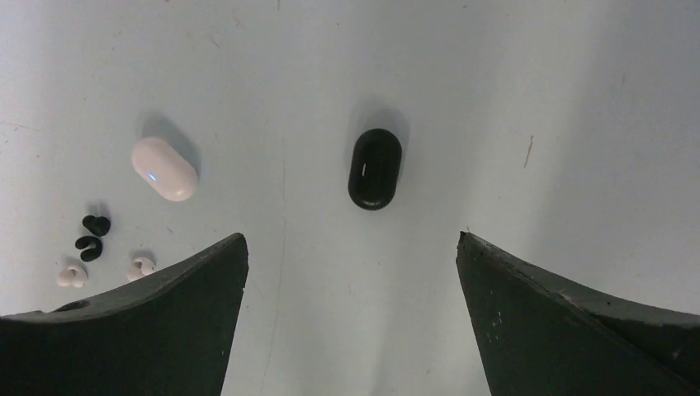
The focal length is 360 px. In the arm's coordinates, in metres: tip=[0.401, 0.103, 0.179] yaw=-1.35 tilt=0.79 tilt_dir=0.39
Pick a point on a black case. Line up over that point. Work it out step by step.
Black case: at (374, 169)
Where the gripper would land: (381, 202)
Error right in the picture ≈ -0.006 m
Error up in the picture ≈ 0.027 m
Picture right, in the arm's axes = (cos(yaw), sin(yaw)) = (cos(-1.35), sin(-1.35)) = (0.219, -0.976)
Picture up, in the arm's axes = (-sin(yaw), cos(yaw)) = (0.976, 0.219)
Move = error right × picture right + error up × picture up = -0.006 × (0.219, -0.976) + 0.027 × (0.976, 0.219) = (0.025, 0.012) m
Goal = tip + move = (0.401, 0.103) + (0.025, 0.012) = (0.426, 0.115) m
Length of the move = √(0.025² + 0.012²) = 0.028 m
Lined up already (within 0.02 m)? 0.028 ≥ 0.02, so no
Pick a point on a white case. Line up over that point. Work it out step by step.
White case: at (164, 169)
Where the gripper would land: (381, 202)
Error right in the picture ≈ -0.194 m
Error up in the picture ≈ 0.026 m
Picture right, in the arm's axes = (cos(yaw), sin(yaw)) = (cos(-1.35), sin(-1.35)) = (0.219, -0.976)
Picture up, in the arm's axes = (-sin(yaw), cos(yaw)) = (0.976, 0.219)
Move = error right × picture right + error up × picture up = -0.194 × (0.219, -0.976) + 0.026 × (0.976, 0.219) = (-0.017, 0.195) m
Goal = tip + move = (0.401, 0.103) + (-0.017, 0.195) = (0.384, 0.298) m
Length of the move = √((-0.017)² + 0.195²) = 0.196 m
Lined up already (within 0.02 m)? 0.196 ≥ 0.02, so no
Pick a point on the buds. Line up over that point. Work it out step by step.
Buds: at (96, 224)
Where the gripper would land: (381, 202)
Error right in the picture ≈ -0.288 m
Error up in the picture ≈ -0.030 m
Picture right, in the arm's axes = (cos(yaw), sin(yaw)) = (cos(-1.35), sin(-1.35)) = (0.219, -0.976)
Picture up, in the arm's axes = (-sin(yaw), cos(yaw)) = (0.976, 0.219)
Move = error right × picture right + error up × picture up = -0.288 × (0.219, -0.976) + (-0.030) × (0.976, 0.219) = (-0.092, 0.275) m
Goal = tip + move = (0.401, 0.103) + (-0.092, 0.275) = (0.309, 0.378) m
Length of the move = √((-0.092)² + 0.275²) = 0.290 m
Lined up already (within 0.02 m)? 0.290 ≥ 0.02, so no
